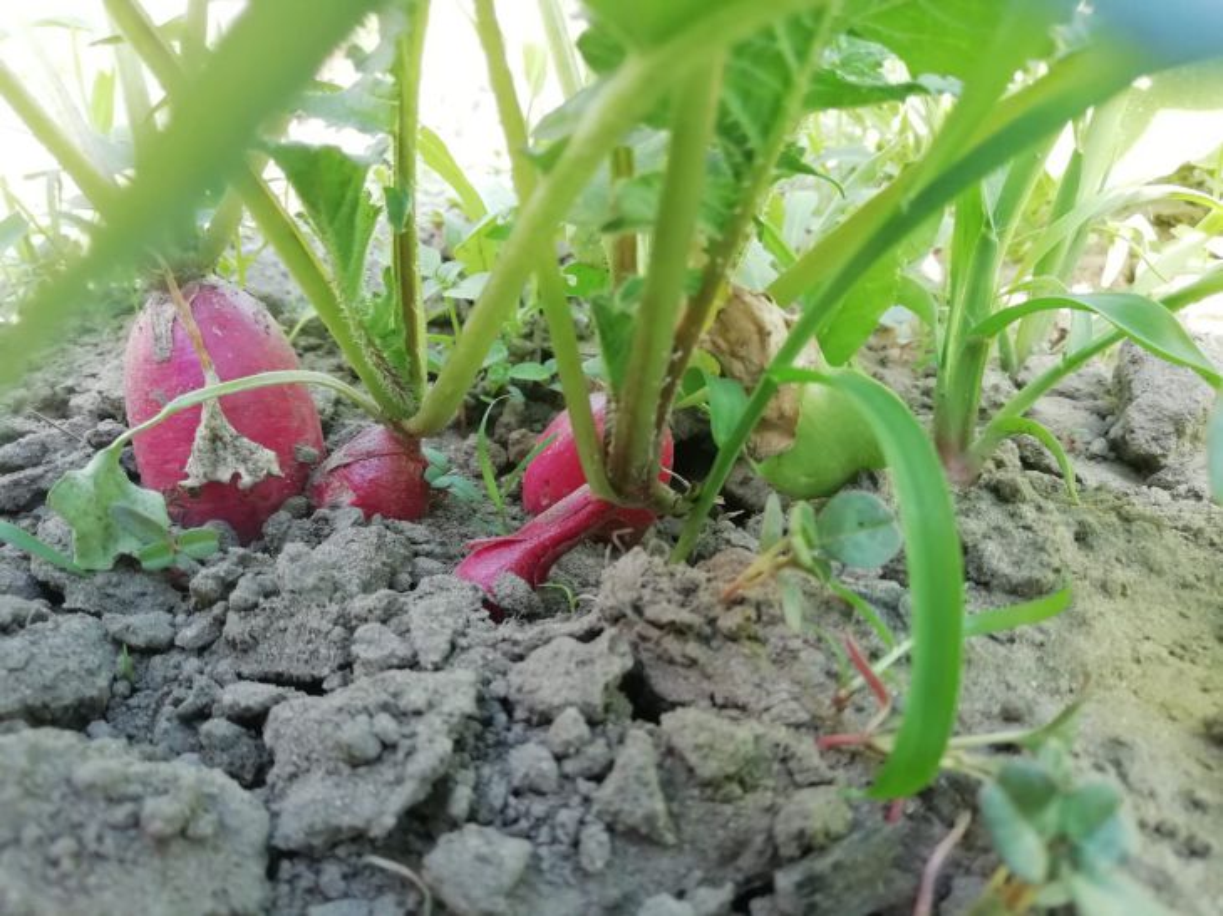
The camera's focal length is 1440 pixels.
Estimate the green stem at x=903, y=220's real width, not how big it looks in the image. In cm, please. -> 0.7
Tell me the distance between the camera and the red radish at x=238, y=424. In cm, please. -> 28.1
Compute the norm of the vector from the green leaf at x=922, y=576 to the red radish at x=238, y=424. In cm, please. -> 14.9
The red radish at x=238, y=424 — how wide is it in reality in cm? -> 3.4
